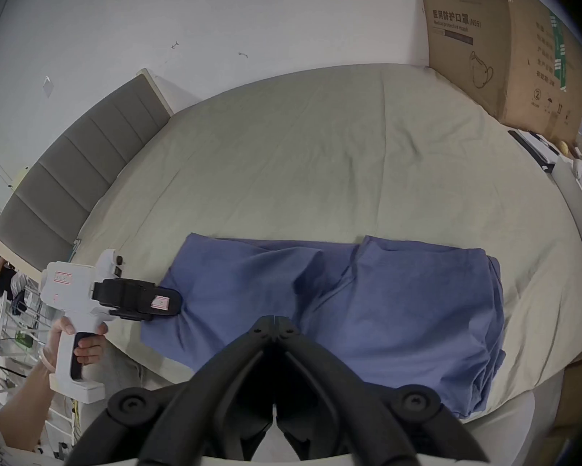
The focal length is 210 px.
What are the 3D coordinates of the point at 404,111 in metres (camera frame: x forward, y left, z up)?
(0.399, -0.283, 0.291)

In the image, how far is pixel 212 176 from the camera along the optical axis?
414 mm

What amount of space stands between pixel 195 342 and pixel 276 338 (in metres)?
0.191

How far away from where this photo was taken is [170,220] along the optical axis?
0.369 metres

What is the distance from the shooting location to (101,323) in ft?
0.597

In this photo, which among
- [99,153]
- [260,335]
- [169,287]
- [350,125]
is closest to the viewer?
[260,335]

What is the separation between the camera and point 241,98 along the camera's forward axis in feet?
2.352

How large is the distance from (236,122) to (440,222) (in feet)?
1.941

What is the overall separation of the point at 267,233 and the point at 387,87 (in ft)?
2.008

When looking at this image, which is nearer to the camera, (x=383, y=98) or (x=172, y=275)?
(x=172, y=275)

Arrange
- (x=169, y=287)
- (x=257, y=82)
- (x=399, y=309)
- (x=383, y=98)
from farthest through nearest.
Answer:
1. (x=257, y=82)
2. (x=383, y=98)
3. (x=169, y=287)
4. (x=399, y=309)

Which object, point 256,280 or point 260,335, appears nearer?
point 260,335

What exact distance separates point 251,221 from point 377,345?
0.238m

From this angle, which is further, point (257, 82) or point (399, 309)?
point (257, 82)

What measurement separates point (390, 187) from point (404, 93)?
43.1 cm

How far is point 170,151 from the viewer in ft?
1.946

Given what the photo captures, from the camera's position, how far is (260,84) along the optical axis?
0.799 metres

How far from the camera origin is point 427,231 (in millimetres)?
233

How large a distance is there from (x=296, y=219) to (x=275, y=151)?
0.191 meters

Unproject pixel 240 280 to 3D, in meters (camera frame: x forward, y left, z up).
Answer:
(0.242, 0.062, -0.059)

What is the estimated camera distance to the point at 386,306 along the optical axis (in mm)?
192

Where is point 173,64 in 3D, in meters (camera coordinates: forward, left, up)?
(0.758, 0.624, 0.942)

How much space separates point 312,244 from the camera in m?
0.260
